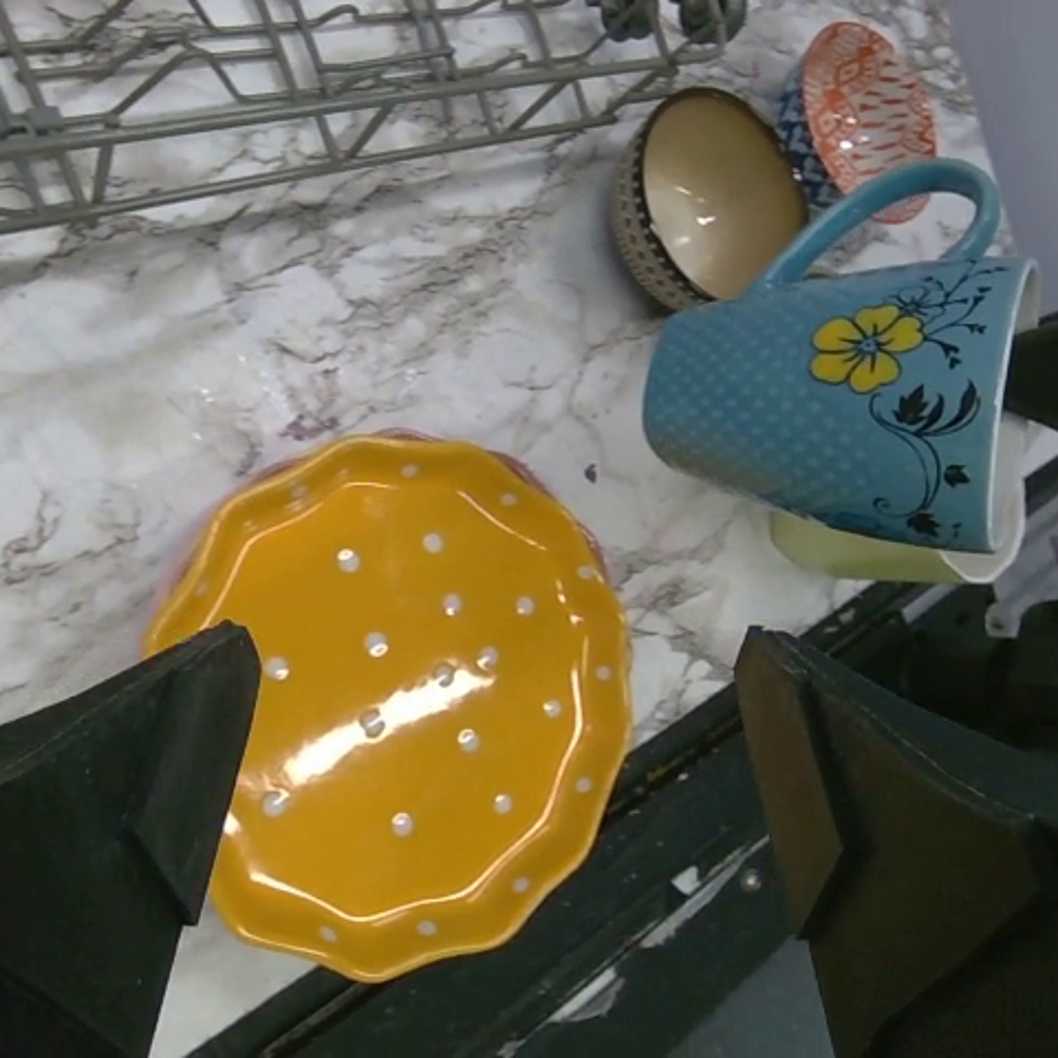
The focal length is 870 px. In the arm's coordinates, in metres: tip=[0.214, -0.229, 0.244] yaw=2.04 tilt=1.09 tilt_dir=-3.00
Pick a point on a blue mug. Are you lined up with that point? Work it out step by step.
Blue mug: at (838, 397)
Where the gripper would land, going straight down: (216, 645)
Error right in the image ~ 0.114 m
Error up in the image ~ 0.066 m
Image right, in the arm's axes = (cos(yaw), sin(yaw)) = (cos(2.04), sin(2.04)) = (-0.452, 0.892)
Image up, in the arm's axes = (-sin(yaw), cos(yaw)) = (-0.892, -0.452)
Move = error right * image right + error up * image up = 0.114 * (-0.452, 0.892) + 0.066 * (-0.892, -0.452) = (-0.110, 0.072) m
Target = tip + move = (0.214, -0.229) + (-0.110, 0.072) = (0.104, -0.157) m
Distance to move = sqrt((-0.110)**2 + 0.072**2) = 0.131 m
Lined up (within 0.02 m)? 0.131 >= 0.02, so no
